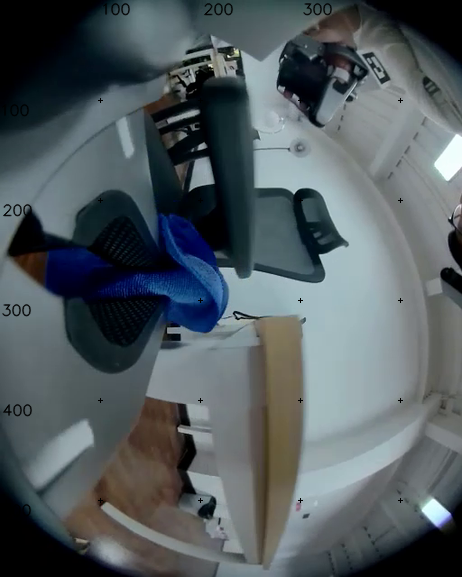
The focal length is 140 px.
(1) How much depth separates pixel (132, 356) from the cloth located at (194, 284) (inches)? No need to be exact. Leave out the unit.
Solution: 2
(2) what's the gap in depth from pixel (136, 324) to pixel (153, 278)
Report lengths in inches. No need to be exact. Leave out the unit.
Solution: 1
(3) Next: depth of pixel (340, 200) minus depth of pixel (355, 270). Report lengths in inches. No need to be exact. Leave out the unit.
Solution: 7
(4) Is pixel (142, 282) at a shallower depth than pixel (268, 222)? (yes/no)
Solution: yes
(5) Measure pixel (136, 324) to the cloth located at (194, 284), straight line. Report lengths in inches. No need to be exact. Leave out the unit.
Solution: 2
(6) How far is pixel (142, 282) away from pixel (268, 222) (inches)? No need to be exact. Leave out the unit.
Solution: 20
